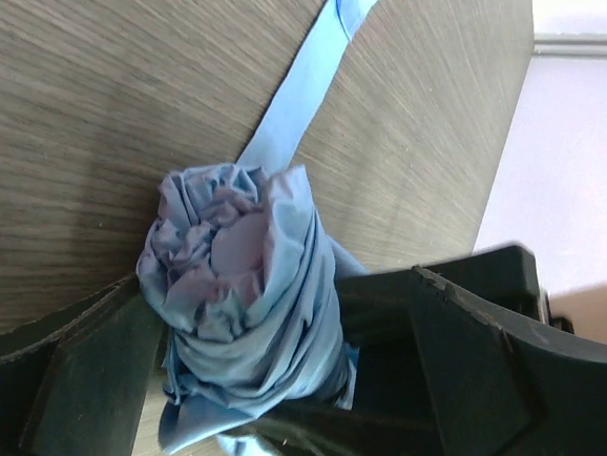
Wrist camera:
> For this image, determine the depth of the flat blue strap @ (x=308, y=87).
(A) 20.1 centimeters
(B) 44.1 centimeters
A
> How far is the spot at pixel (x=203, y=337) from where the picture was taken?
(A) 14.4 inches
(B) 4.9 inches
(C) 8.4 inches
B
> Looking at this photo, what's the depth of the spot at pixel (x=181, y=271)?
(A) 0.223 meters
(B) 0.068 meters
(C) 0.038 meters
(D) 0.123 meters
D
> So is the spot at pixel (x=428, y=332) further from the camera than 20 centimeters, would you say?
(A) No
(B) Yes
A
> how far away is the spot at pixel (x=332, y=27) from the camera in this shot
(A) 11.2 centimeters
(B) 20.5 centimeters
B
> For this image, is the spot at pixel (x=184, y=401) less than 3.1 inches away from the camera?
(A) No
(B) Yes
A
